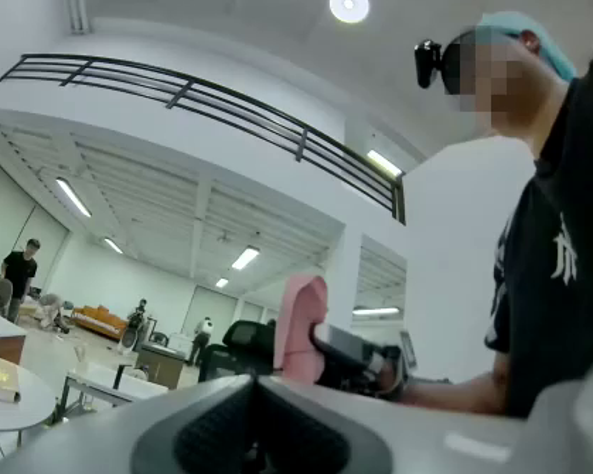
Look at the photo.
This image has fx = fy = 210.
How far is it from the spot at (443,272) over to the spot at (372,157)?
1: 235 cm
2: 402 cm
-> 2
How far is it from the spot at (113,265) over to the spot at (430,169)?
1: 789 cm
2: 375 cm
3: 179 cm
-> 1
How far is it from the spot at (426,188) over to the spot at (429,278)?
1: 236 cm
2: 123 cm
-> 2
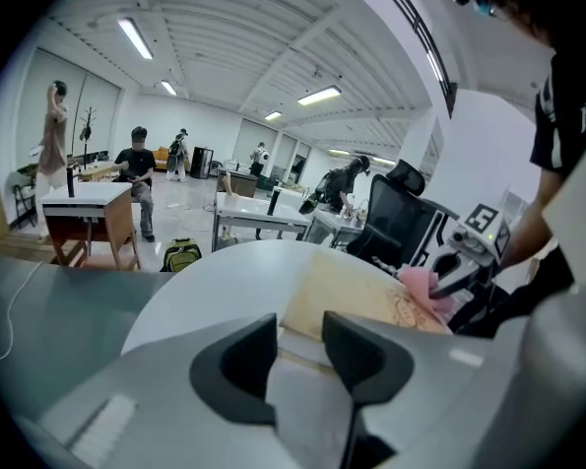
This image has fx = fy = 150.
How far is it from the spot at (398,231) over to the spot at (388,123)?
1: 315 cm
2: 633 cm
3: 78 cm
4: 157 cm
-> 1
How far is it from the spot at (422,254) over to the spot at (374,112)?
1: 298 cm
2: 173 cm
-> 1
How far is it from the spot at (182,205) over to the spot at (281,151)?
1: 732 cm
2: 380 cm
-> 2
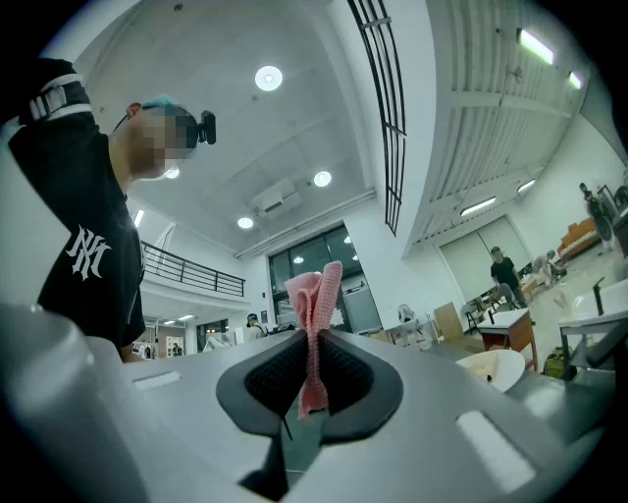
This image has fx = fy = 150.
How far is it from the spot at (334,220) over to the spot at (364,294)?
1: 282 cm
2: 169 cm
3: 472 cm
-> 1
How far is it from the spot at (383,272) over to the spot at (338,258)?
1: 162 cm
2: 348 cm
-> 1
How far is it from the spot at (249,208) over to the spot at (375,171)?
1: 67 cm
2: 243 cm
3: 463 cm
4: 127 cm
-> 3
